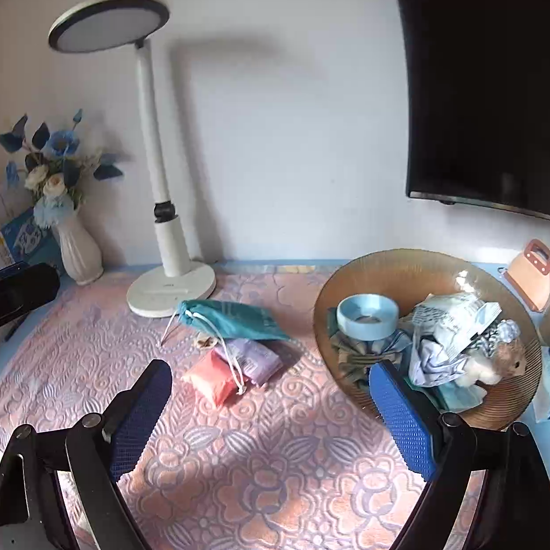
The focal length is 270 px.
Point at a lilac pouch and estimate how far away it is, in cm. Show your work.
Location: (259, 362)
Opposite edges: (240, 367), (264, 345)
Apparent span = sqrt((264 - 240)**2 + (367 - 345)**2) = 33 px
True span ~ 3.8 cm
Distance = focal length * true span / apparent span = 270 * 3.8 / 33 = 31.1 cm
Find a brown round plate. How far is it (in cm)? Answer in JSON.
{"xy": [404, 276], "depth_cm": 34.8}
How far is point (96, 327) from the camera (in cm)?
39.2
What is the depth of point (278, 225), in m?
0.473
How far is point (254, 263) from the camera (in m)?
0.512
